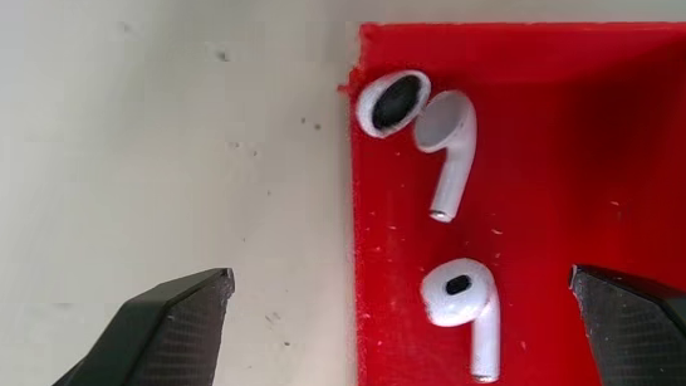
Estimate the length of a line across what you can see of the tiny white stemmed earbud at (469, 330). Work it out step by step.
Real size: about 3.7 cm
Opposite edges: (451, 262), (483, 382)
Size in the image = sqrt((483 - 451)^2 + (382 - 262)^2) = 124 px
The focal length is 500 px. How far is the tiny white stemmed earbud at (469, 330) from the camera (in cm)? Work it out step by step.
Distance = focal length * real size / size in the image = 500 * 3.7 / 124 = 14.9 cm
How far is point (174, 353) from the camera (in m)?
0.074
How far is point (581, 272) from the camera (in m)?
0.101
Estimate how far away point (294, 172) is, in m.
0.152
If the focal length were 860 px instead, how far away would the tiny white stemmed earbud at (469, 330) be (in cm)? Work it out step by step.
Distance = focal length * real size / size in the image = 860 * 3.7 / 124 = 25.7 cm
